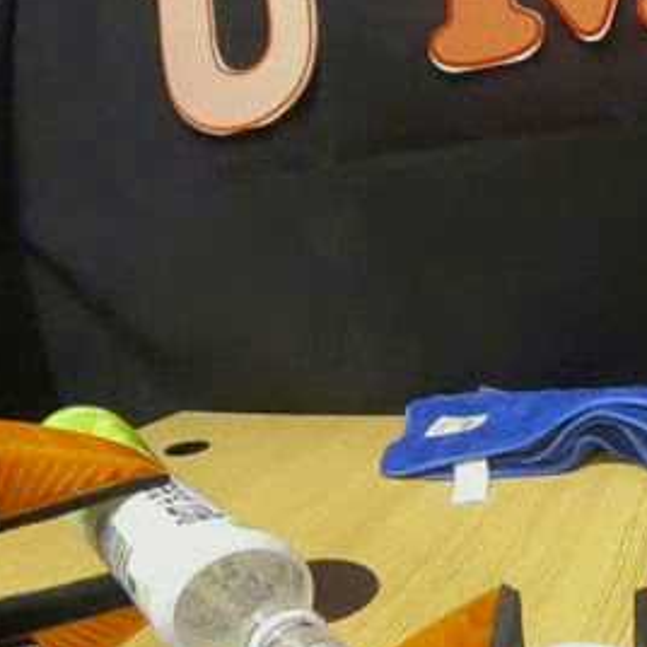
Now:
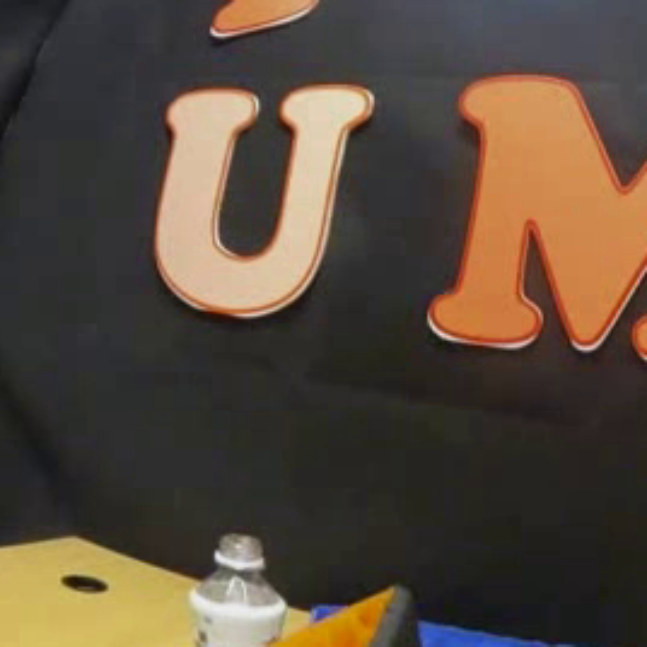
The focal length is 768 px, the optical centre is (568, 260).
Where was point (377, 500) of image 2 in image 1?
[439, 265]
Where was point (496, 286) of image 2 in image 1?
[487, 4]
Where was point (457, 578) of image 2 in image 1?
[540, 326]
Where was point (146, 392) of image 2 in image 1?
[196, 232]
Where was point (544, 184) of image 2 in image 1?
out of view
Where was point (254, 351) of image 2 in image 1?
[283, 155]
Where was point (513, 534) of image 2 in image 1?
[583, 263]
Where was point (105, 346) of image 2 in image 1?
[148, 204]
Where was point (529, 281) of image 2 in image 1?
out of view
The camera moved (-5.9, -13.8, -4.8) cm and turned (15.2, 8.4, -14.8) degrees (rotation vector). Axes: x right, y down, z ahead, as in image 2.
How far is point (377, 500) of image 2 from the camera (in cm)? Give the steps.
Match in image 1: (439, 265)
Lens distortion: too large to triangulate
Depth by eye: about 77.0 cm
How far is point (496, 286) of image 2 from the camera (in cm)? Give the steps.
Match in image 1: (487, 4)
Lens distortion: too large to triangulate
Depth by eye: about 78.9 cm
